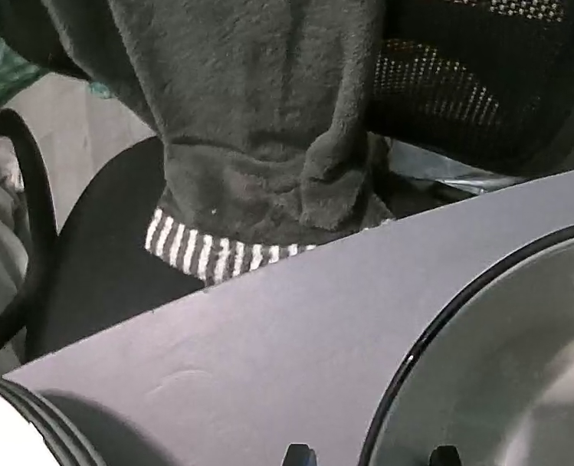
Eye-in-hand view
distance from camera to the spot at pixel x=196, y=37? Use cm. Maybe 30.6cm.
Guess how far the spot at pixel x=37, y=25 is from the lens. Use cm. Maybe 31.7cm.
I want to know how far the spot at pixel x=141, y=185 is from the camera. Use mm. 472mm.
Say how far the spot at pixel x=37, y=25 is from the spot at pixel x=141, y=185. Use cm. I'd say 20.5cm.
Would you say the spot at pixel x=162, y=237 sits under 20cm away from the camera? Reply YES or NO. NO
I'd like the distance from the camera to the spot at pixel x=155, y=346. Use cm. The camera is 19.7cm from the spot at pixel x=155, y=346.
